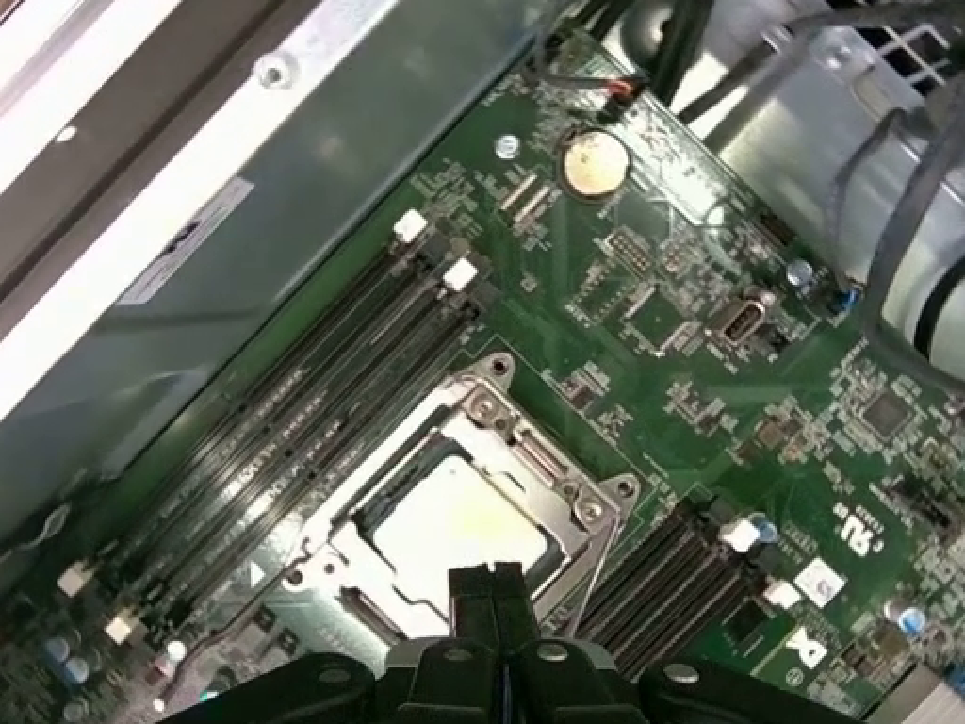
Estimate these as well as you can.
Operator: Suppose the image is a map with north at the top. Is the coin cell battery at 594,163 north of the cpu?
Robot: yes
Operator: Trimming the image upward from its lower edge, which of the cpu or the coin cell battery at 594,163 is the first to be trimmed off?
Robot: the cpu
